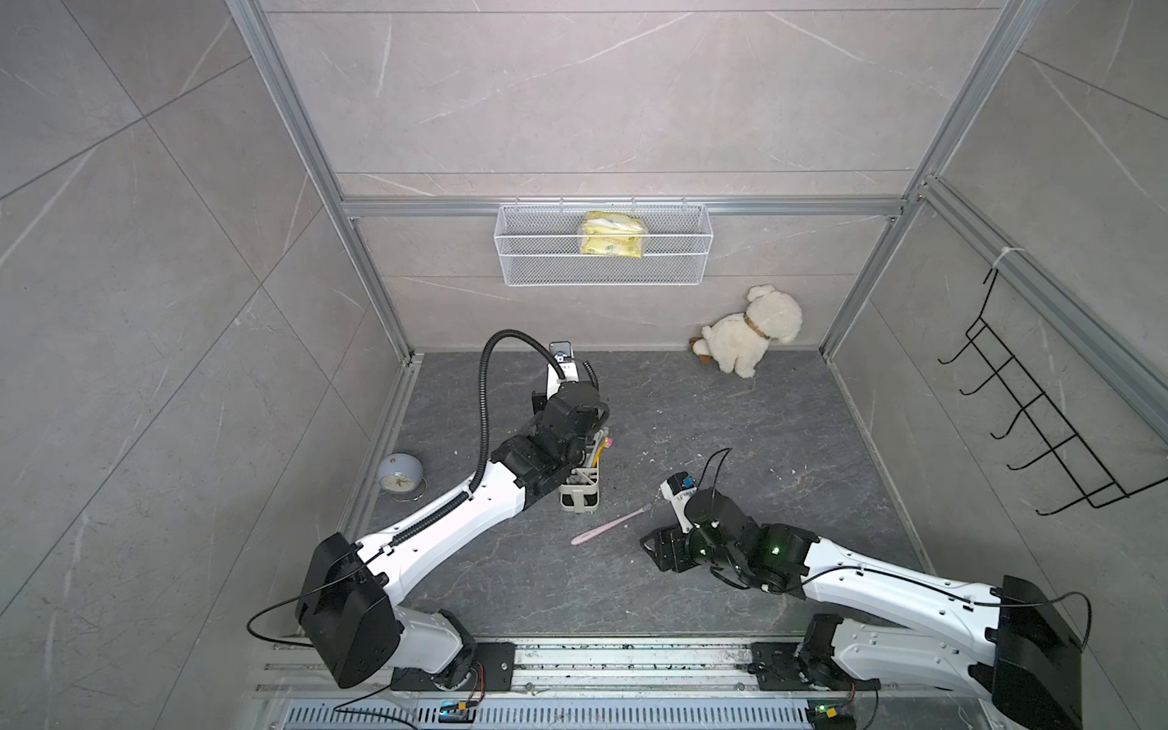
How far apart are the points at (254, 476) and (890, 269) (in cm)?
136.0
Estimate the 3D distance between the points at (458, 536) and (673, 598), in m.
0.512
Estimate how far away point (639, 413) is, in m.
1.100
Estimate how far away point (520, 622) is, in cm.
80.4
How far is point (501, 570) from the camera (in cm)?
85.9
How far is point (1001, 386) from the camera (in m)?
0.735
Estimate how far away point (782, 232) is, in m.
1.000
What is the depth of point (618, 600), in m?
0.821
